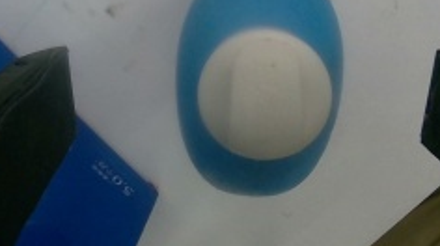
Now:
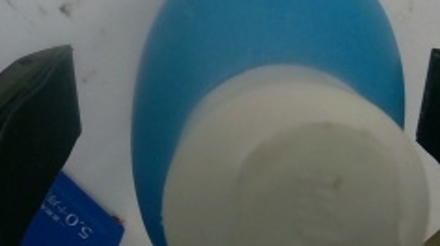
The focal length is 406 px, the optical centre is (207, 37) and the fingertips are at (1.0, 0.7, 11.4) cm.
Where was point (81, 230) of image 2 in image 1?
[124, 188]
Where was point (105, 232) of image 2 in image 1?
[143, 193]
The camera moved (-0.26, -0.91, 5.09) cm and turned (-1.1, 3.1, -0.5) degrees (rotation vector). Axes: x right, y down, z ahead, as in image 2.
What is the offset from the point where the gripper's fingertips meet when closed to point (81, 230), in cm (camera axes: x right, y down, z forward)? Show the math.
Same point in image 1: (124, 188)
Lens distortion: small
With the camera's turn undone = (124, 188) rotated by (1.1, -3.1, 0.5) degrees = (100, 180)
Shift in y = 180 − 230 = -50 px
Pixels from centre = 180 − 37 = 143 px
Depth = (focal length × move down − pixels from centre × move ahead) / shift = (406 × (-0.91) − 143 × 5.09) / (-50) = (-369.46 − 727.87) / (-50) = -1097.33 / (-50) = 21.9 cm
Right of the camera = (x − centre x) × depth / focal length = (81 − 207) × 21.9 / 406 = -6.8 cm
Down from the camera = (y − centre y) × depth / focal length = (230 − 37) × 21.9 / 406 = 10.4 cm
From the fingertips = (right, down, depth) − fingertips = (-6.8, 10.4, 21.9) − (1.0, 0.7, 11.4) = (-7.8, 9.7, 10.5) cm
Would closing now pinch that exact spot? no
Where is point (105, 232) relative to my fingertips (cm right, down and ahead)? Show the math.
Same point in image 1: (143, 193)
Lens distortion: small
With the camera's turn undone = (143, 193) rotated by (1.1, -3.1, 0.5) degrees = (119, 185)
Shift in y = 185 − 232 = -47 px
Pixels from centre = 185 − 37 = 148 px
Depth = (focal length × move down − pixels from centre × move ahead) / shift = (406 × (-0.91) − 148 × 5.09) / (-47) = (-369.46 − 753.32) / (-47) = -1122.78 / (-47) = 23.9 cm
Right of the camera = (x − centre x) × depth / focal length = (105 − 207) × 23.9 / 406 = -6.0 cm
Down from the camera = (y − centre y) × depth / focal length = (232 − 37) × 23.9 / 406 = 11.5 cm
From the fingertips = (right, down, depth) − fingertips = (-6.0, 11.5, 23.9) − (1.0, 0.7, 11.4) = (-7.0, 10.8, 12.5) cm
Would closing now pinch that exact spot? no
